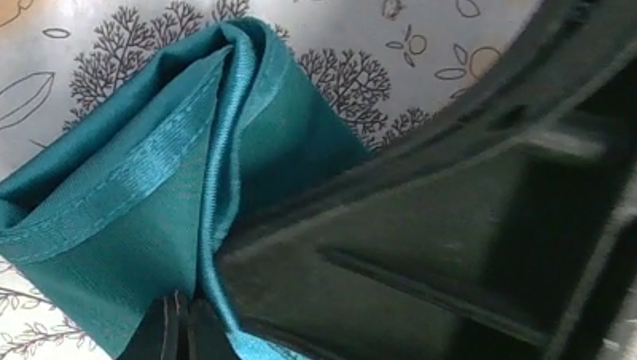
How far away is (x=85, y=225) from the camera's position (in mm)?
132

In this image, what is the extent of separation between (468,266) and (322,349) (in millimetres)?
36

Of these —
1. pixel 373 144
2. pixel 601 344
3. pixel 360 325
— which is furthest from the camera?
pixel 373 144

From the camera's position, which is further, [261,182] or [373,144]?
[373,144]

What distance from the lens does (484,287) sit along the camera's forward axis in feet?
0.504

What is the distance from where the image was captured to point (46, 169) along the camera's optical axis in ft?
0.467

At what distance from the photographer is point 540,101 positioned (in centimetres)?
14.0

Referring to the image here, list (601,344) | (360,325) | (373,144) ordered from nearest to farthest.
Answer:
1. (601,344)
2. (360,325)
3. (373,144)

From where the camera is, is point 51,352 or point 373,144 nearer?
point 51,352

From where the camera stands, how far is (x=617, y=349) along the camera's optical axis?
0.440 feet

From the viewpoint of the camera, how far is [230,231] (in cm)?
15.3

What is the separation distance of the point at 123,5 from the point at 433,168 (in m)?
0.081

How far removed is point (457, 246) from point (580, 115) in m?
0.035

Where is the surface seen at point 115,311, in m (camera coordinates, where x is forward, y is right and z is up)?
(0.141, -0.044, -0.028)

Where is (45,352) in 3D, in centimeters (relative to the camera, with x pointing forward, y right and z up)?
(17.4, -7.4, -4.7)

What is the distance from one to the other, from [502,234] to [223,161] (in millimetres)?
60

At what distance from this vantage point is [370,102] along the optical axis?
0.199 metres

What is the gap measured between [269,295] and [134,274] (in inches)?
1.26

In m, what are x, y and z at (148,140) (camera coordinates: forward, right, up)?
(0.134, -0.034, 0.008)

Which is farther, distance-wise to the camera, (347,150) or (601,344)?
(347,150)

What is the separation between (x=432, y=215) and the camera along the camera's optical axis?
15.0 centimetres

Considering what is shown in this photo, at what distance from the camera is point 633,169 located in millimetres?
135
